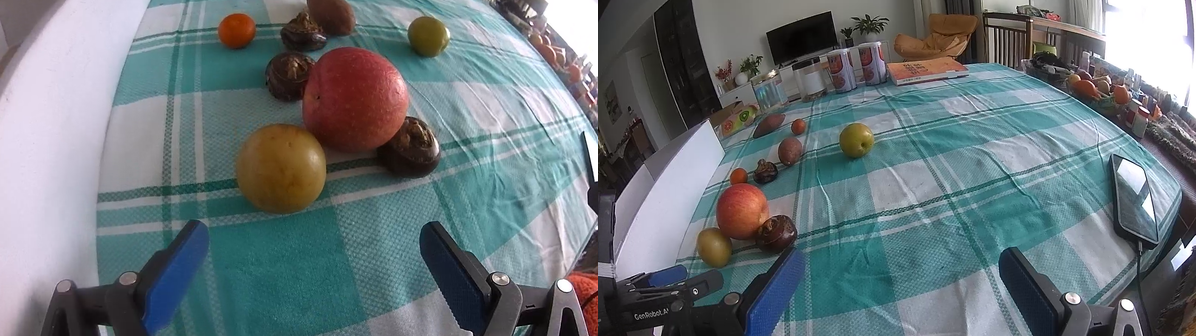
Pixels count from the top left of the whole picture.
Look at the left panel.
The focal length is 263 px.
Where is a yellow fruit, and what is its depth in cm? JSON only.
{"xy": [281, 168], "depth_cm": 11.7}
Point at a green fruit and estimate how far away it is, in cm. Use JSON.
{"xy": [428, 35], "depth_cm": 24.9}
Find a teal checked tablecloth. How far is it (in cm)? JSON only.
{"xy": [402, 207], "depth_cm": 15.9}
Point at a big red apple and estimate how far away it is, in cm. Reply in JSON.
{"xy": [355, 99], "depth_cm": 12.7}
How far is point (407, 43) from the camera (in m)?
0.28
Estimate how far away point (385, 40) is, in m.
0.27
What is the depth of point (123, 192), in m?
0.13
